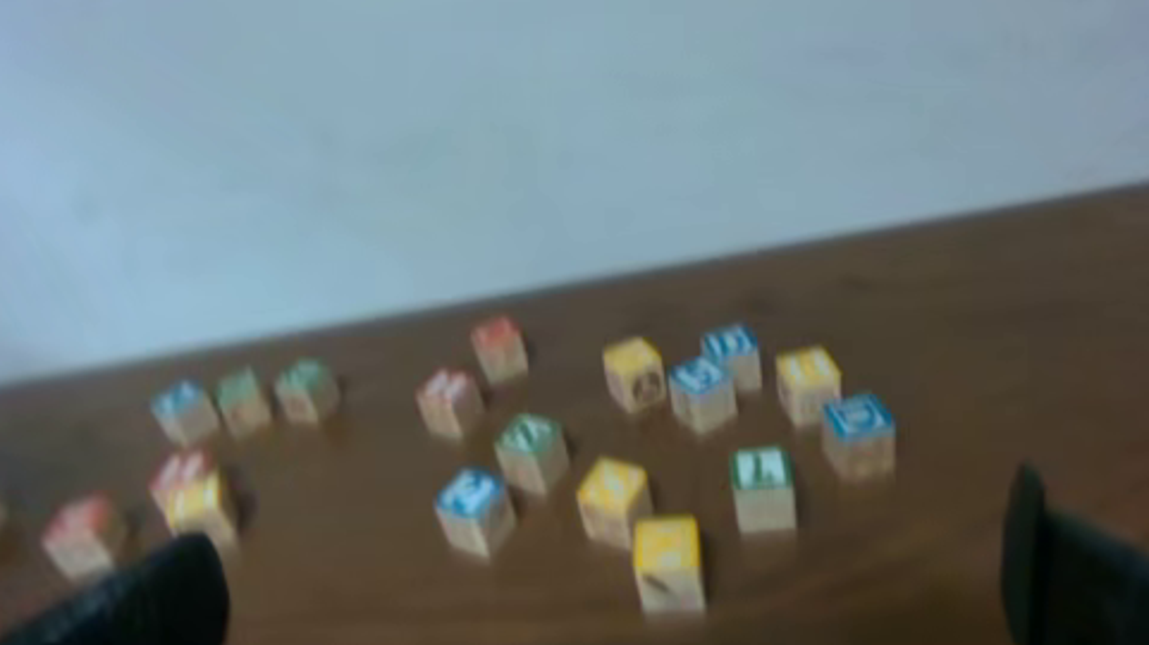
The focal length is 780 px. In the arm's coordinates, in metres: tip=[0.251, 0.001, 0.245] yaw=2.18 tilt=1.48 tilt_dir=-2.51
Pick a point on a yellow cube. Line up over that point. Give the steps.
Yellow cube: pixel (634, 364)
Spot straight below the gripper: below the image
Offset right in the image ≈ -0.019 m
Offset up in the image ≈ 0.351 m
Image right, in the arm's axes = (cos(yaw), sin(yaw)) = (cos(2.18), sin(2.18)) = (-0.572, 0.820)
Image up, in the arm's axes = (-sin(yaw), cos(yaw)) = (-0.820, -0.572)
Move = offset right · image right + offset up · image up = -0.019 · (-0.572, 0.820) + 0.351 · (-0.820, -0.572) = (-0.277, -0.216) m
Target = tip + move = (0.251, 0.001) + (-0.277, -0.216) = (-0.026, -0.215) m
Length of the move = √((-0.277)² + (-0.216)²) = 0.351 m
Lined up to begin with (within 0.02 m)? 0.351 ≥ 0.02, so no
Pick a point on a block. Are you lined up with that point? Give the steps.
Block: pixel (474, 510)
Spot straight below the gripper: below the image
Offset right in the image ≈ -0.108 m
Offset up in the image ≈ 0.238 m
Image right, in the arm's axes = (cos(yaw), sin(yaw)) = (cos(2.18), sin(2.18)) = (-0.572, 0.820)
Image up, in the arm's axes = (-sin(yaw), cos(yaw)) = (-0.820, -0.572)
Move = offset right · image right + offset up · image up = -0.108 · (-0.572, 0.820) + 0.238 · (-0.820, -0.572) = (-0.133, -0.225) m
Target = tip + move = (0.251, 0.001) + (-0.133, -0.225) = (0.118, -0.224) m
Length of the move = √((-0.133)² + (-0.225)²) = 0.261 m
Lined up (within 0.02 m)? 0.261 ≥ 0.02, so no
